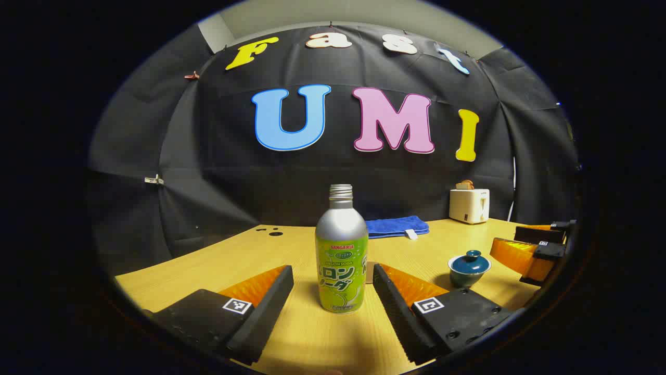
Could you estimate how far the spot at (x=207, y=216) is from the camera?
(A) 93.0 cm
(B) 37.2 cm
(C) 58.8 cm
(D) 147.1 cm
(C)
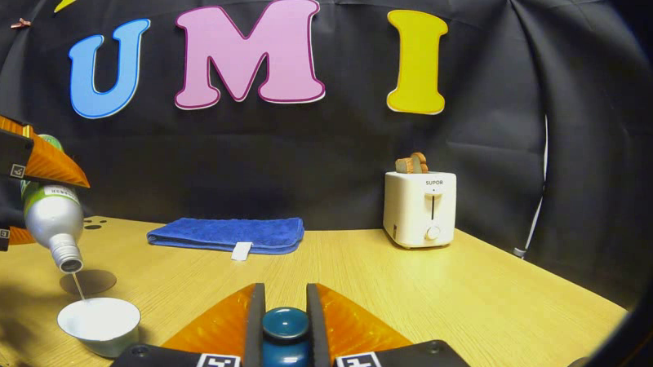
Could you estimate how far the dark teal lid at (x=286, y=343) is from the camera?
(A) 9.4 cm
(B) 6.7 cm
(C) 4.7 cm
(A)
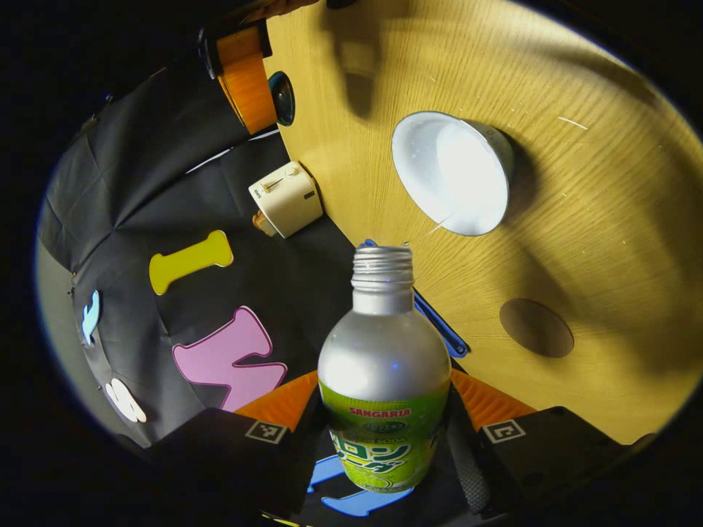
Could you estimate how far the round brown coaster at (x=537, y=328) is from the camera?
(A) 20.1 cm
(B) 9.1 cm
(A)
